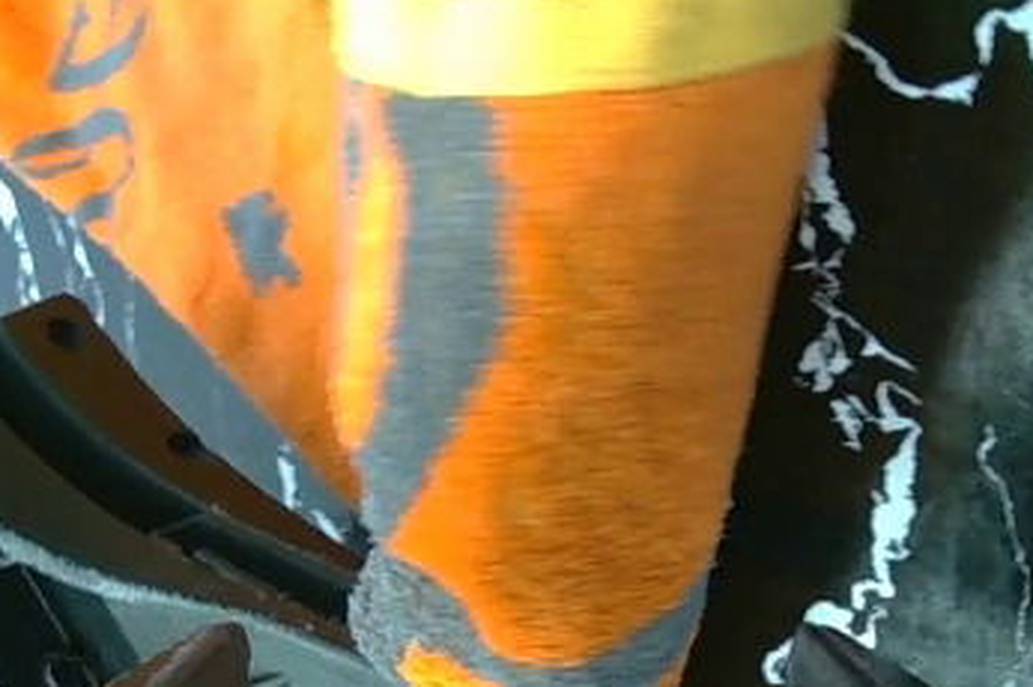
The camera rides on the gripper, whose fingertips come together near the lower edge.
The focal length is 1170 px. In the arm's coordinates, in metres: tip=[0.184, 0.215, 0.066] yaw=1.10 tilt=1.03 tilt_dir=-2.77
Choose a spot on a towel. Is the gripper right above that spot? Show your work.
Towel: at (434, 88)
Where the gripper would land: (610, 624)
Gap right in the picture ≈ -0.005 m
Gap up in the picture ≈ 0.068 m
Picture right, in the arm's axes = (cos(yaw), sin(yaw)) = (cos(1.10), sin(1.10)) = (0.454, 0.891)
Picture up, in the arm's axes = (-sin(yaw), cos(yaw)) = (-0.891, 0.454)
Move = gap right × picture right + gap up × picture up = -0.005 × (0.454, 0.891) + 0.068 × (-0.891, 0.454) = (-0.063, 0.026) m
Goal = tip + move = (0.184, 0.215) + (-0.063, 0.026) = (0.121, 0.241) m
Length of the move = √((-0.063)² + 0.026²) = 0.068 m
Lined up (within 0.02 m)? 0.068 ≥ 0.02, so no
